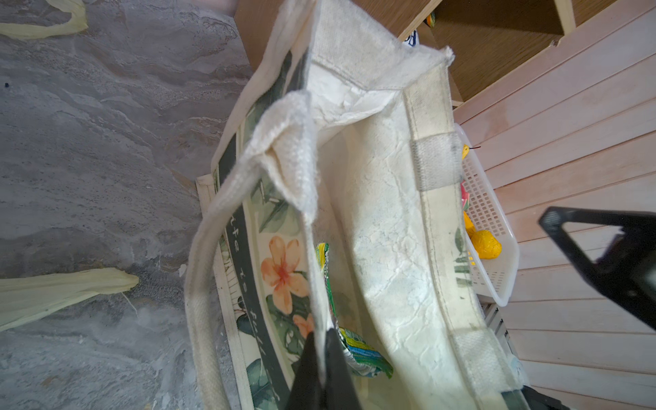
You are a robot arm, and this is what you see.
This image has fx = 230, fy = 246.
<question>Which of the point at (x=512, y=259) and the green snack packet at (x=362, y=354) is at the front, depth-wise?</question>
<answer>the green snack packet at (x=362, y=354)</answer>
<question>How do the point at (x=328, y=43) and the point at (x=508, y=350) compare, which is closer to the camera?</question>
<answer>the point at (x=328, y=43)</answer>
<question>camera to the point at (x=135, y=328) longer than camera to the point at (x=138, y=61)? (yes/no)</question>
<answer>no</answer>
